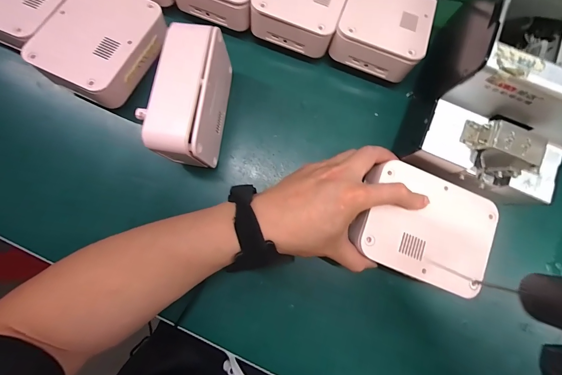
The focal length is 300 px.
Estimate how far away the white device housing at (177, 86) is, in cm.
31.1
